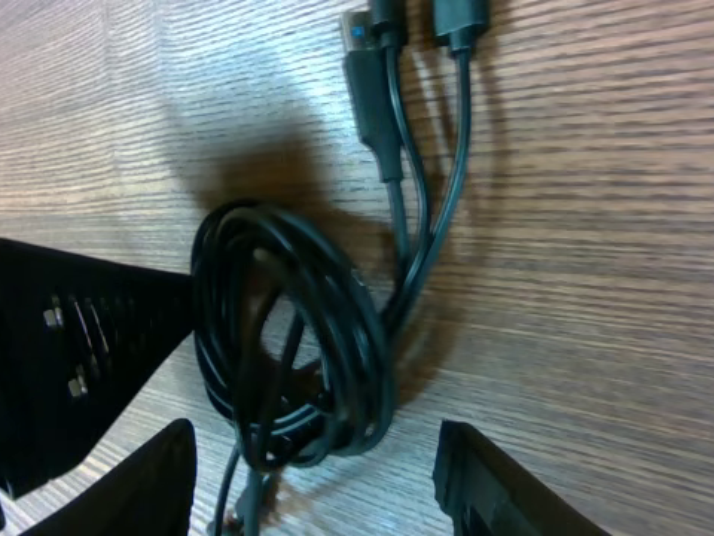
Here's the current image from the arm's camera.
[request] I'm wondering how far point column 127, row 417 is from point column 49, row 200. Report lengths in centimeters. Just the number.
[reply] 12
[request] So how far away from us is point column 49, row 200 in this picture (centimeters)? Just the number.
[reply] 25
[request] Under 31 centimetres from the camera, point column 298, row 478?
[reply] yes
